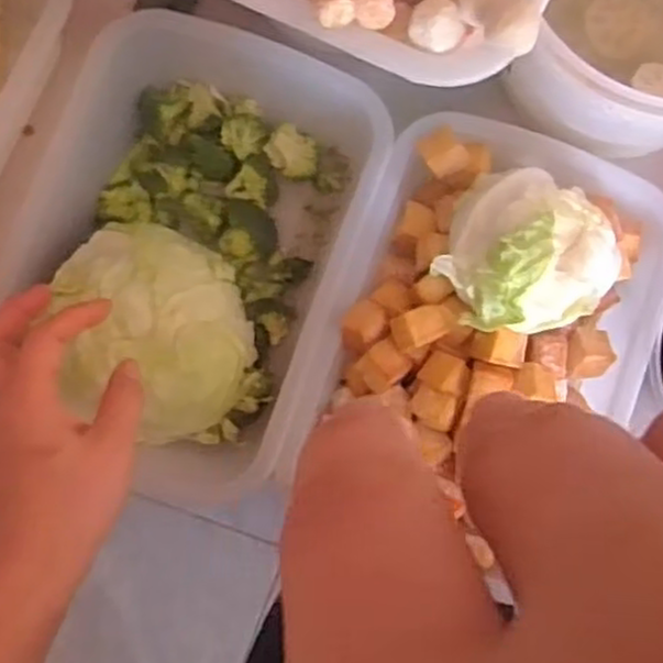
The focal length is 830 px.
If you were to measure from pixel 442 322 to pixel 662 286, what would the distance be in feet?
0.505

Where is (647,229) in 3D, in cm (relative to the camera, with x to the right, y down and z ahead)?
(22.1, -7.2, 54.7)

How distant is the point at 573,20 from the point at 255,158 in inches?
10.28

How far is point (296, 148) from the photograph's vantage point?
605 millimetres

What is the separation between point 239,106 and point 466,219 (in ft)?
0.681

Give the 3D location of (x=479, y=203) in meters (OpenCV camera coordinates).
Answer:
(0.098, -0.084, 0.525)

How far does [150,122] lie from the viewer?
24.77 inches

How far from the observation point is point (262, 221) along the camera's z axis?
630 millimetres

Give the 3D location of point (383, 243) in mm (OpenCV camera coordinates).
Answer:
(38, -62, 563)

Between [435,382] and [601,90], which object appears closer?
[601,90]

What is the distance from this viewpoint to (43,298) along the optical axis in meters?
0.501

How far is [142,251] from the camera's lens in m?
0.563

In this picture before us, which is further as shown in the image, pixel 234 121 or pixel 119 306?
pixel 234 121

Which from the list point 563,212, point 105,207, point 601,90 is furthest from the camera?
point 105,207

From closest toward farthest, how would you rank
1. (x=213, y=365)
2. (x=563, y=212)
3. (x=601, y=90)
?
(x=601, y=90) → (x=563, y=212) → (x=213, y=365)

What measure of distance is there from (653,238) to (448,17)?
268 millimetres

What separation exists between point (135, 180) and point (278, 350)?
0.162 meters

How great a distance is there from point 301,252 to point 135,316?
14.1 centimetres

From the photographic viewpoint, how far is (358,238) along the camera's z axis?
55.3 cm

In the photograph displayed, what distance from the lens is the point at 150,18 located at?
577 mm

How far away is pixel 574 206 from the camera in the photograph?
50.6 cm

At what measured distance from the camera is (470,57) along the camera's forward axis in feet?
1.184

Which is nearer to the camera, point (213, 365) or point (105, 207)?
point (213, 365)
